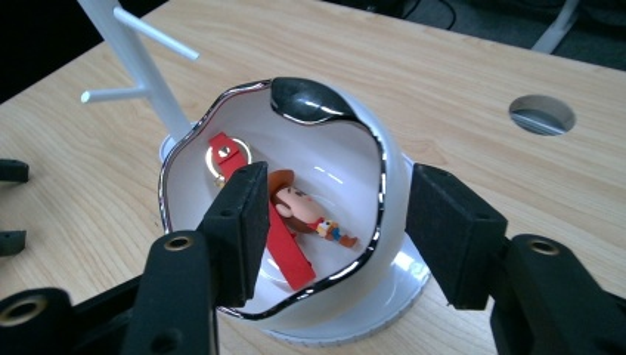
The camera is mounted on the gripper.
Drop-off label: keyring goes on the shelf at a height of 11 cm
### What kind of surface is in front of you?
A light wooden tabletop

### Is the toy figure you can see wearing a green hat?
No, its hat is brown

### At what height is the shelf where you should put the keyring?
11 cm

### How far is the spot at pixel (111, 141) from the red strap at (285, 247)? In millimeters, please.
257

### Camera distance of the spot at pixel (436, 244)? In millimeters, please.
87

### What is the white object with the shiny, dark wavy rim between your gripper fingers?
Bowl

